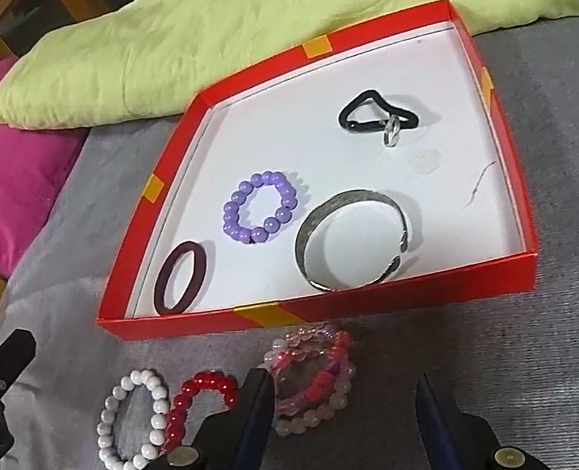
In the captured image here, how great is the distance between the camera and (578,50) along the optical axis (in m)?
0.237

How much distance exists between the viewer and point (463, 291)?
0.537 feet

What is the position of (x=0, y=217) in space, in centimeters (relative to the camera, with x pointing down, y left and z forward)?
(-3.5, 42.0, 48.7)

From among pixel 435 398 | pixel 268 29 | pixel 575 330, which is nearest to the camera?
pixel 435 398

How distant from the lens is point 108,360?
0.891 ft

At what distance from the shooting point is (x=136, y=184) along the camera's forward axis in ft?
1.360

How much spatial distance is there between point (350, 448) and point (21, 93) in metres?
0.577

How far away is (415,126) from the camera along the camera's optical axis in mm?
248

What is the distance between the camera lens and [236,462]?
79 mm

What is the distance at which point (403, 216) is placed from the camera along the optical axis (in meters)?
0.212

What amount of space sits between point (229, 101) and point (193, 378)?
29.3cm

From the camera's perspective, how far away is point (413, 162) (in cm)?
23.3

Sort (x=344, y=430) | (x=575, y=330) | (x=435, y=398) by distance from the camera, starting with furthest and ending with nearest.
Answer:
(x=344, y=430) > (x=575, y=330) > (x=435, y=398)

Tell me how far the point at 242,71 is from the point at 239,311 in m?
0.275

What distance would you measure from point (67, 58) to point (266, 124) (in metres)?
0.327

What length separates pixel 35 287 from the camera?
41.7 centimetres

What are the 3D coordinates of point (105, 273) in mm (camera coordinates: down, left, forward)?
(31, 166, 342)

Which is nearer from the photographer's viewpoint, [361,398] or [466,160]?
[361,398]

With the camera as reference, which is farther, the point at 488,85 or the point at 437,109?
the point at 437,109

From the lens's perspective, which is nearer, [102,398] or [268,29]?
[102,398]

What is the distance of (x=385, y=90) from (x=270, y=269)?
162mm

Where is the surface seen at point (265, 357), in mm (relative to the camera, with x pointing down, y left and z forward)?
(62, 13, 202)

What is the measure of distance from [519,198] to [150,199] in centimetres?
27.4
